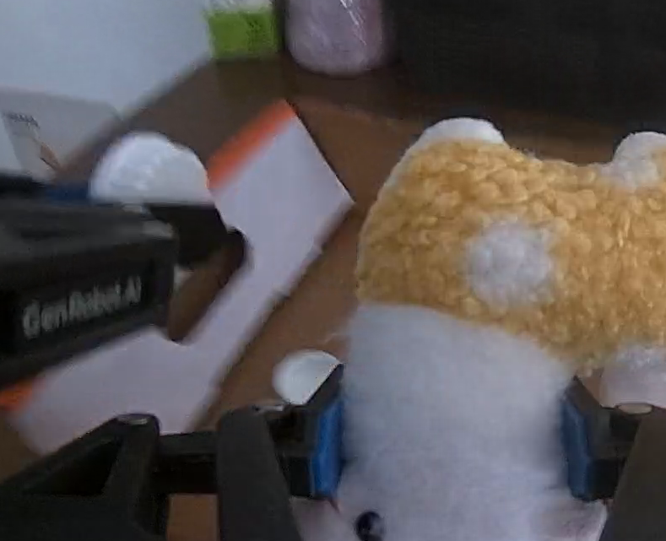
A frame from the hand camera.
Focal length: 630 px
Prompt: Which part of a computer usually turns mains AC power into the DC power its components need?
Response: The power supply unit.

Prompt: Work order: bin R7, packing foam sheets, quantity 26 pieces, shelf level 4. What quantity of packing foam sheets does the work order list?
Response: The work order lists 26 pieces of packing foam sheets.

Prompt: Along the viewing direction, how far away is the spot at 474,500? Give it in cm. Format: JSON
Response: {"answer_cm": 10.1}

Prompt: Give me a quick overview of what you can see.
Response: A soft white and yellow-tan item fills much of the right side, with black gripper parts with blue pads on either side of it. Behind it is a brown surface with a flat white and orange object lying on it, and another dark gripper part reaches in from the left. A green and white item and a pale pinkish one stand blurred at the back.

Prompt: please estimate depth for the plush toy seen at 557,251
Give it in cm. Format: JSON
Response: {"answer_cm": 11.1}

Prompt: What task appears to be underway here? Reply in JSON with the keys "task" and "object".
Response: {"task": "gripping or handling a soft item over a brown surface", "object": "white and yellow-tan plush toy"}

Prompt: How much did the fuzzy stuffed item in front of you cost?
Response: I can't tell its price from a photo.

